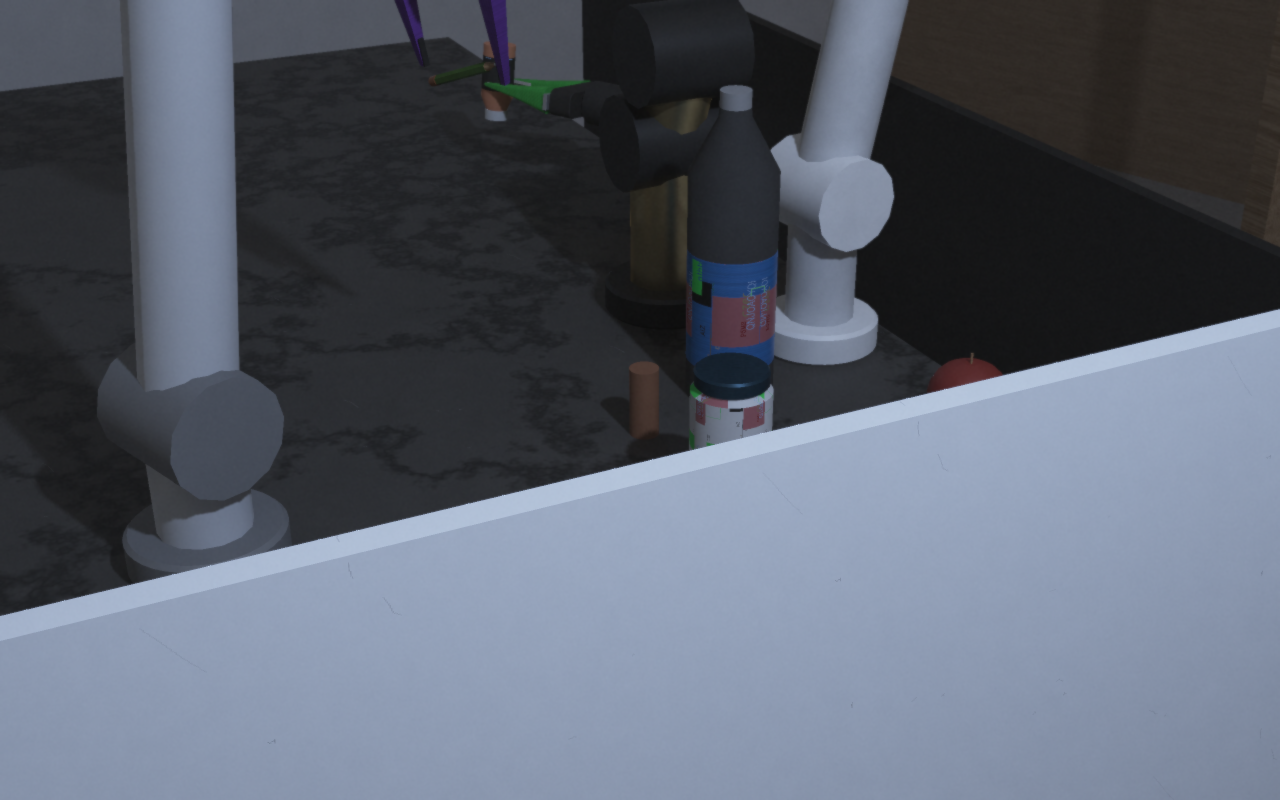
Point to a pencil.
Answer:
(461, 73)

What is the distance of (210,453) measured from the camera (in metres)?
1.267

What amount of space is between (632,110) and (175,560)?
68.0 cm

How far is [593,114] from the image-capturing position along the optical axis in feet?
6.824

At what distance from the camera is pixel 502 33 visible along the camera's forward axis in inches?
52.66

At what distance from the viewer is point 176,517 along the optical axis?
4.293ft

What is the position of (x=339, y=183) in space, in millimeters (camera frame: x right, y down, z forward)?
(-407, -293, 2211)

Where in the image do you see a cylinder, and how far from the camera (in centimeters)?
(644, 400), 153.9 centimeters

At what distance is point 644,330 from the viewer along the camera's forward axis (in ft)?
5.845

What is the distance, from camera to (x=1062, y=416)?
95.0 cm

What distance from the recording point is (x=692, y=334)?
1.599 metres

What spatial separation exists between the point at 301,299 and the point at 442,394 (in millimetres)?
305

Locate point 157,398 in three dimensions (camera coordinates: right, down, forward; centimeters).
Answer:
(-37.2, -0.1, 125.9)

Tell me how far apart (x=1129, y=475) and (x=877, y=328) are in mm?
749

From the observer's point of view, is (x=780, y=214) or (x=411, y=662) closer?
(x=411, y=662)

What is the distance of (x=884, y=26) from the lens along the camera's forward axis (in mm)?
1585

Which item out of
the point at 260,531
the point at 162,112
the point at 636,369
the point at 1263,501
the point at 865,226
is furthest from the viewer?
the point at 865,226

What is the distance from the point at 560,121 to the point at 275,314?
2.514 ft

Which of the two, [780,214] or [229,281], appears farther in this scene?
[780,214]
